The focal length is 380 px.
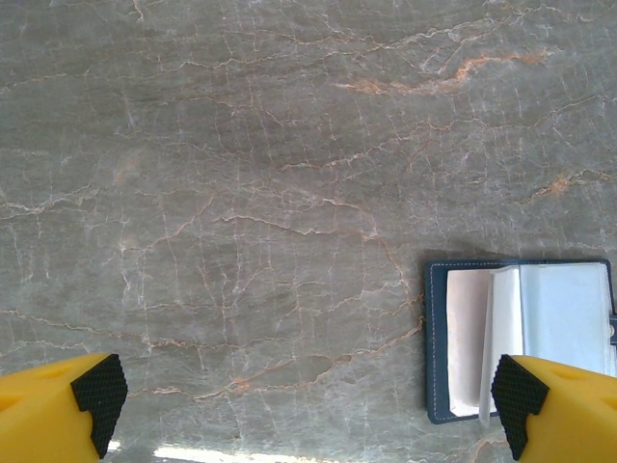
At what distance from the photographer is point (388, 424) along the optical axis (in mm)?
242

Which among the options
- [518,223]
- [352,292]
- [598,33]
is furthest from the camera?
[598,33]

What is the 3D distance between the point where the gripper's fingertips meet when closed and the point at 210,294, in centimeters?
14.4

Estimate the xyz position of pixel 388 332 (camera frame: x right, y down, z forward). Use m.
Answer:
(0.056, 0.065, 0.247)

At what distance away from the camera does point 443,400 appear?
24.3cm

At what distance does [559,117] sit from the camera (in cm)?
29.1

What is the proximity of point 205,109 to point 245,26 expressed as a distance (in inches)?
2.45

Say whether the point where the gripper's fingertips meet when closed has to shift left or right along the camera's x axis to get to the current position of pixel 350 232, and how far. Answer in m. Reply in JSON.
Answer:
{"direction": "right", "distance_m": 0.029}

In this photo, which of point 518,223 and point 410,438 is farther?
point 518,223

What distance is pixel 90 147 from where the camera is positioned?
0.218 m

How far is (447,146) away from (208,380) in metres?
0.221

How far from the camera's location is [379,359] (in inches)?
9.63

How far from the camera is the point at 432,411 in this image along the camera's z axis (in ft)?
0.791

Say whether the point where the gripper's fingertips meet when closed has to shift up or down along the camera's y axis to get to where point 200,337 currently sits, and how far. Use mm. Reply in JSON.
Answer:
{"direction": "down", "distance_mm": 27}

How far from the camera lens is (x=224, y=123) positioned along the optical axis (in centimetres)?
23.5

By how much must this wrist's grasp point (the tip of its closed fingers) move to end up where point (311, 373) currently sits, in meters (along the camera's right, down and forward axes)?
(0.004, 0.053, 0.141)

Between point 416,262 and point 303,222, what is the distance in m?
0.083

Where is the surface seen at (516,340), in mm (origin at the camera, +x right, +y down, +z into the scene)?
(144, 73, 256)

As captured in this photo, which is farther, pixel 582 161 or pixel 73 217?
pixel 582 161

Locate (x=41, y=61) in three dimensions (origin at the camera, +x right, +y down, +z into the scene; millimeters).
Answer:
(-151, -98, 216)

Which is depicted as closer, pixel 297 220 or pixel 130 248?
pixel 130 248

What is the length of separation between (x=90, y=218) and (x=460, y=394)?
0.256 meters

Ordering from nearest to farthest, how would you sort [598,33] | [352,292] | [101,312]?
[101,312]
[352,292]
[598,33]

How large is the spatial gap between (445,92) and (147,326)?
25.3 cm

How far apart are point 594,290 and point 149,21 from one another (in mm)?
353

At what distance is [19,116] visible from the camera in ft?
0.693

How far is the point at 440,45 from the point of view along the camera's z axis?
0.273 metres
